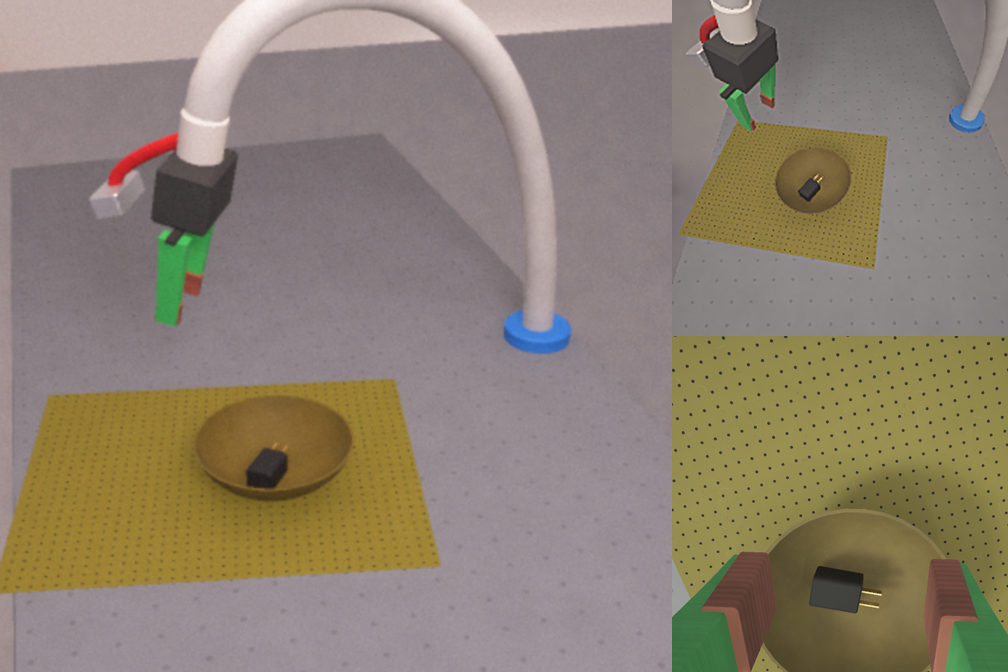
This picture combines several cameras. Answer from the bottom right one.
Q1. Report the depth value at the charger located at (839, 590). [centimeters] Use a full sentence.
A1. The range from the camera to the charger located at (839, 590) is 29.8 cm.

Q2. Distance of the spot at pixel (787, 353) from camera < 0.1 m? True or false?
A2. False

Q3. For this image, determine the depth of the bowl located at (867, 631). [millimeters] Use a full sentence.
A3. The bowl located at (867, 631) sits 334 mm from the camera.

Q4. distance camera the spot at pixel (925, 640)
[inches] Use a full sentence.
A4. The range from the camera to the spot at pixel (925, 640) is 12.0 in.

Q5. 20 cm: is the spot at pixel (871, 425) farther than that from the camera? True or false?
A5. True

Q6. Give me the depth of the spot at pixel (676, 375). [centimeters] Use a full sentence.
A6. The estimated depth of the spot at pixel (676, 375) from the camera is 30.2 cm.

